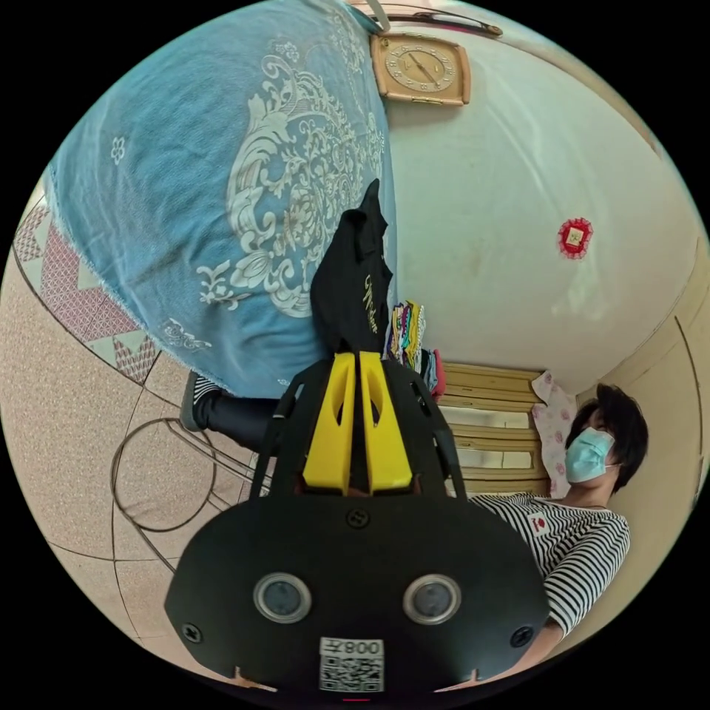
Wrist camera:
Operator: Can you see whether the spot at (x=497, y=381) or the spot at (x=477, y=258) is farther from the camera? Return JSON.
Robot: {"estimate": "spot at (x=497, y=381)"}
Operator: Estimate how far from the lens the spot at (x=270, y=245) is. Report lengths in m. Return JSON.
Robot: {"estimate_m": 0.22}
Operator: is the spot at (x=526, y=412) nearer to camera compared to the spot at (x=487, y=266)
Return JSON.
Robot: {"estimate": false}
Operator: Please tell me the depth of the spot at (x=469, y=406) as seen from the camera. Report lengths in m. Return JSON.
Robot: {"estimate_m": 2.44}
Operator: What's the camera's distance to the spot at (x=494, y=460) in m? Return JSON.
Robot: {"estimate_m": 2.09}
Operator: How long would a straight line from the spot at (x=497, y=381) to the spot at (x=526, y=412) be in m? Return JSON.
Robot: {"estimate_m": 0.61}
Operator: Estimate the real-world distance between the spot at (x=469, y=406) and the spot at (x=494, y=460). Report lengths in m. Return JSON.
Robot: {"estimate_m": 0.78}
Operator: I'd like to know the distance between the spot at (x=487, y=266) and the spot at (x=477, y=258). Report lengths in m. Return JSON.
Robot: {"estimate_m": 0.13}
